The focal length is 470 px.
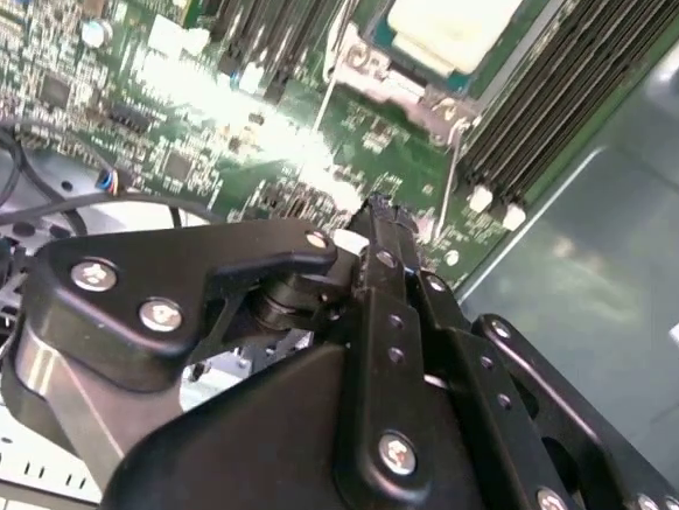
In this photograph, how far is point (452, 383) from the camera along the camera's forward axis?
0.092 metres

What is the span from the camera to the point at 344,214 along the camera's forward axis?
0.237m

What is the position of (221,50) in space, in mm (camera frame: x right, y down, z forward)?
(-48, -84, 190)

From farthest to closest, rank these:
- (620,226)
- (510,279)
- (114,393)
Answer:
(510,279)
(620,226)
(114,393)

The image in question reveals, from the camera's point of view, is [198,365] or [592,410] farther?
[198,365]

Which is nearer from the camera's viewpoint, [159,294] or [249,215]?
[159,294]

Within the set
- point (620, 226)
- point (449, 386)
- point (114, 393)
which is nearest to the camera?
point (114, 393)

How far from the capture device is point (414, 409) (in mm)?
72

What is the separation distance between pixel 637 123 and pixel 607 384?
11.4 cm

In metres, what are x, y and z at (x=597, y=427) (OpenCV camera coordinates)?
(0.054, 0.036, 0.096)

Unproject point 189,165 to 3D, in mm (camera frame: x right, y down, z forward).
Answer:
(-71, -43, 222)

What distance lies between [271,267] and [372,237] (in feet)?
0.164

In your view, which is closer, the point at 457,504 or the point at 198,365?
the point at 457,504

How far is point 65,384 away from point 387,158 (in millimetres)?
178

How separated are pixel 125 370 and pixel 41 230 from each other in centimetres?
23.9

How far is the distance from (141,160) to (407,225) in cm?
13.7

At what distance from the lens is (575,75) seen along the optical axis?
19.7 cm

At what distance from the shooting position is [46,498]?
232mm

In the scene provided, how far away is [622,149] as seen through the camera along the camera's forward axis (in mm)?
196

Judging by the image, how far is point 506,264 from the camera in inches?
9.32

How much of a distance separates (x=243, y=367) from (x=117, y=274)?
5.03 inches

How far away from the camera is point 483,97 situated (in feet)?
0.661

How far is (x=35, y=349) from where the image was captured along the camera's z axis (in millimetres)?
68
